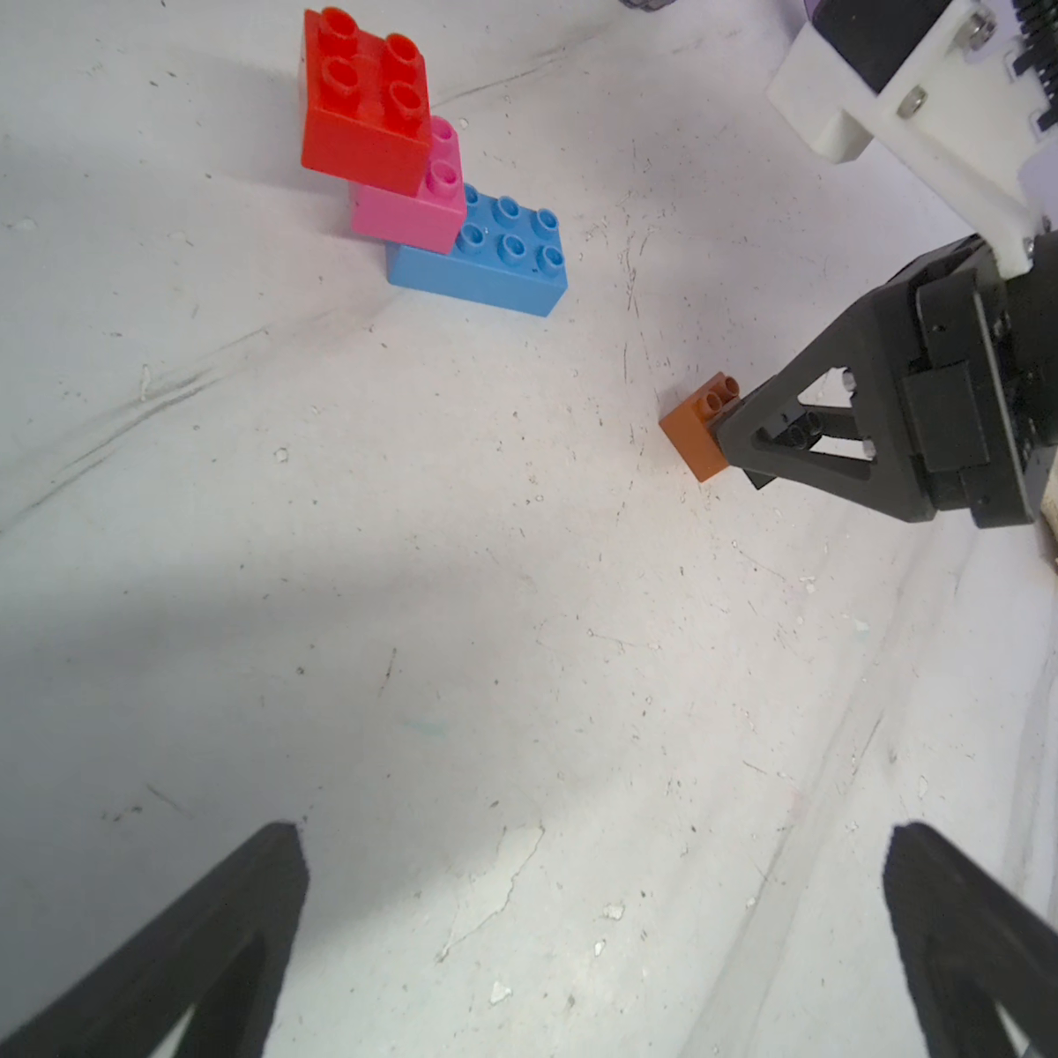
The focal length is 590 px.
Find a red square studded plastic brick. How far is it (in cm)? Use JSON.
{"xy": [367, 85], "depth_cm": 16.0}
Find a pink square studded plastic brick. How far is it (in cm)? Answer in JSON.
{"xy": [420, 218], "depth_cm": 18.6}
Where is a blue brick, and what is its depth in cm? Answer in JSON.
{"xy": [502, 266], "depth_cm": 21.6}
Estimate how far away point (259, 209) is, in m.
0.19
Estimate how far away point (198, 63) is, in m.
0.20
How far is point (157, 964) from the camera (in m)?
0.07
